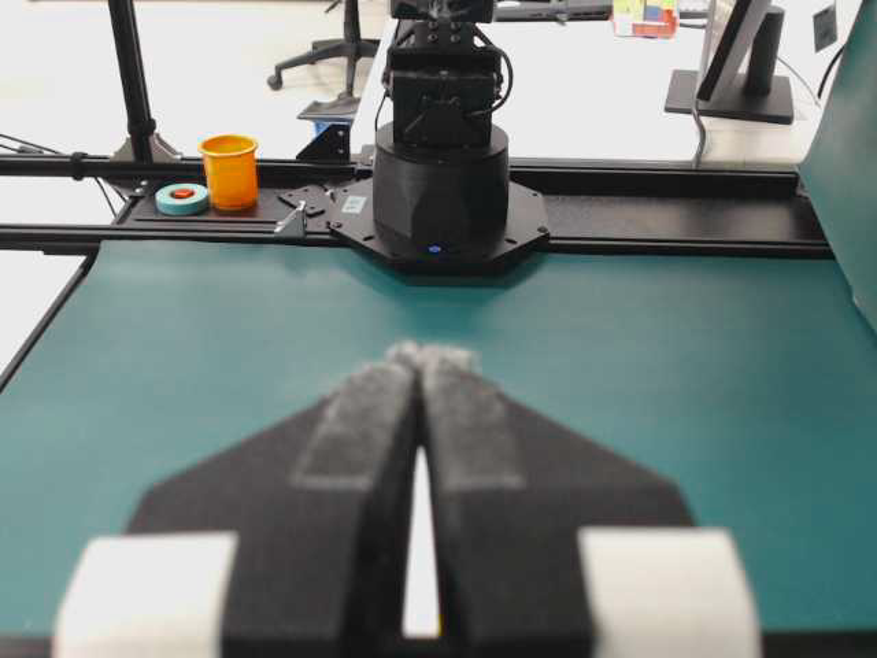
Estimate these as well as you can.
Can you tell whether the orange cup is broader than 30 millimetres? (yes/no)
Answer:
yes
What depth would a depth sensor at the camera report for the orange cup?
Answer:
around 878 millimetres
